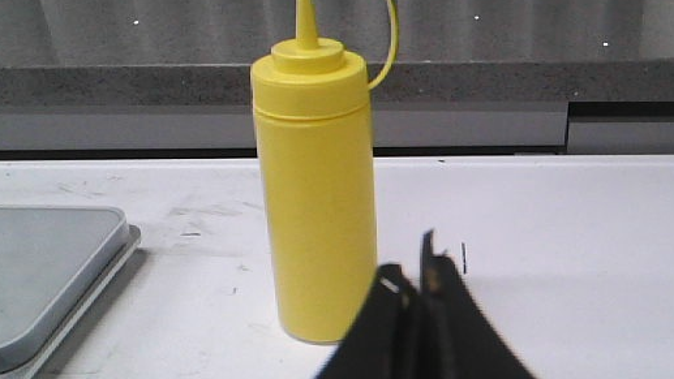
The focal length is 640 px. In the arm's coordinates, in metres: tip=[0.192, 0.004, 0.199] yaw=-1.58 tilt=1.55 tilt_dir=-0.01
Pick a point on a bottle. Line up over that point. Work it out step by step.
Bottle: pixel (314, 209)
Spot straight below the gripper: below the picture
Offset right in the picture ≈ -0.058 m
Offset up in the picture ≈ 0.203 m
Picture right, in the arm's axes = (cos(yaw), sin(yaw)) = (cos(-1.58), sin(-1.58)) = (-0.009, -1.000)
Picture up, in the arm's axes = (-sin(yaw), cos(yaw)) = (1.000, -0.009)
Move = offset right · picture right + offset up · picture up = -0.058 · (-0.009, -1.000) + 0.203 · (1.000, -0.009) = (0.204, 0.056) m
Goal = tip + move = (0.192, 0.004) + (0.204, 0.056) = (0.396, 0.060) m
Distance to move = √(0.204² + 0.056²) = 0.212 m
Lined up to begin with (within 0.02 m)? 0.212 ≥ 0.02, so no
